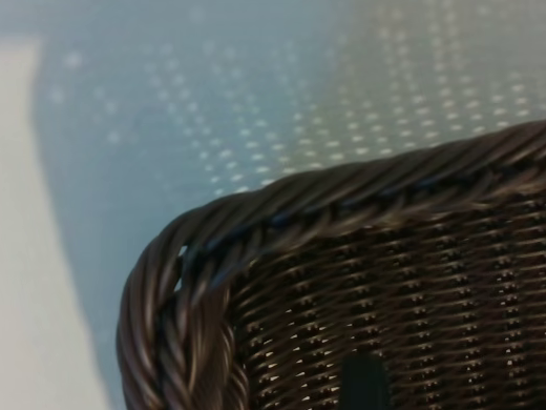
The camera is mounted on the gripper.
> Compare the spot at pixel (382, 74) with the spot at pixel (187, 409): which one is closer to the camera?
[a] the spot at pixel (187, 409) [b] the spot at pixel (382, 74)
a
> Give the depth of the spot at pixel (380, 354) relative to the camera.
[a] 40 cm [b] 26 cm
b
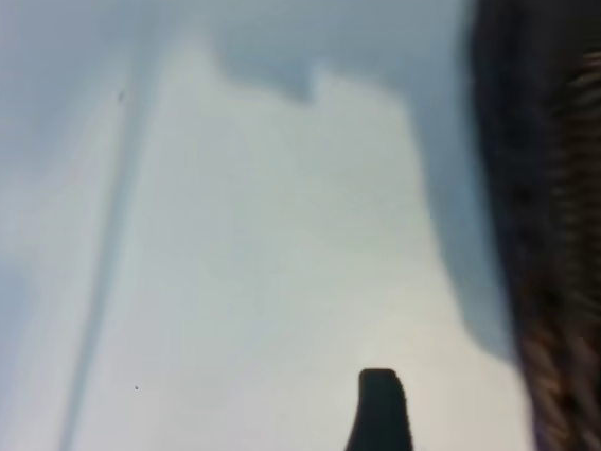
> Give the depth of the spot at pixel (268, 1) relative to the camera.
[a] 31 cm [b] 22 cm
b
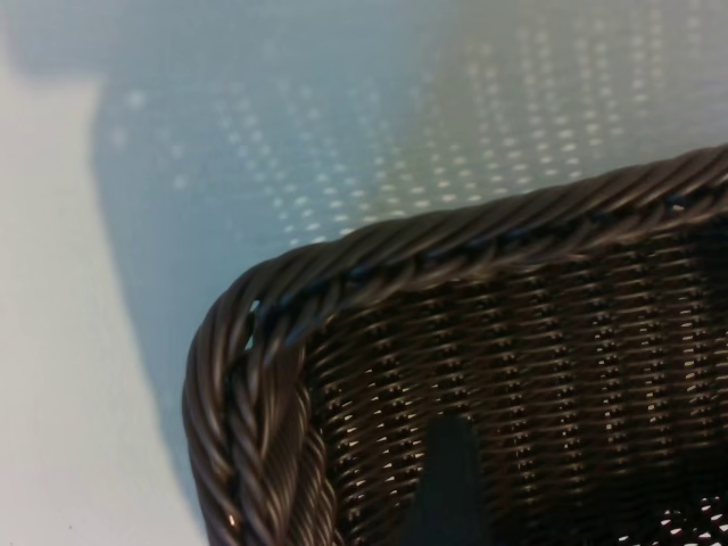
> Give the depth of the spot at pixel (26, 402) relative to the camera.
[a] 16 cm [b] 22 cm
b
